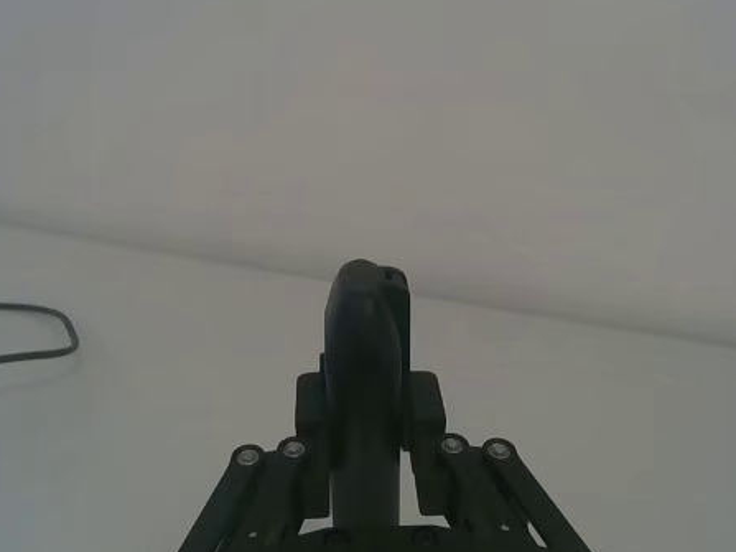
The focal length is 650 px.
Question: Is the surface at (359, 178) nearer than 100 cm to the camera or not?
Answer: yep

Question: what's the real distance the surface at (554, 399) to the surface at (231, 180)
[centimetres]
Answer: 34.7 cm

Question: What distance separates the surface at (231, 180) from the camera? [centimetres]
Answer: 60.1 cm

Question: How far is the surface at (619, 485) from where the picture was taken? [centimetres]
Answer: 36.3 cm

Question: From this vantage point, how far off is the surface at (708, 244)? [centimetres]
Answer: 50.4 cm

